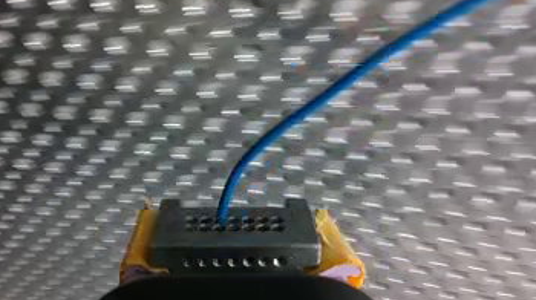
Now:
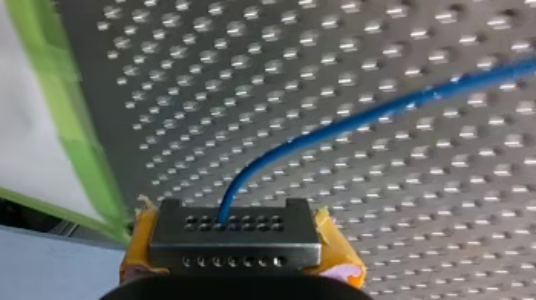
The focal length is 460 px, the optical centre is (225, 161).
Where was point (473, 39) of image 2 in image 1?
out of view
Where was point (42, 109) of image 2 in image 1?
out of view
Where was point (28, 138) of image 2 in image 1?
out of view
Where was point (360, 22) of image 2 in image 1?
out of view
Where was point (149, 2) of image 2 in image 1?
out of view
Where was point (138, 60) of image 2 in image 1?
out of view
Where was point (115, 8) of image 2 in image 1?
out of view
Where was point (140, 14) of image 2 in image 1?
out of view
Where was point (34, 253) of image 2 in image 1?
out of view
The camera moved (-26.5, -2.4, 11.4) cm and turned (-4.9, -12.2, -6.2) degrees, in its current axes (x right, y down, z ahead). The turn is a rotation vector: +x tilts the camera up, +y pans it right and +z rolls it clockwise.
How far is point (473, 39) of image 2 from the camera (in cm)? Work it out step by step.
Match in image 1: out of view, so can't triangulate
Depth by eye ≈ 20.0 cm
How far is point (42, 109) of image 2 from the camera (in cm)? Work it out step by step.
Match in image 1: out of view, so can't triangulate
Depth by eye ≈ 38.4 cm
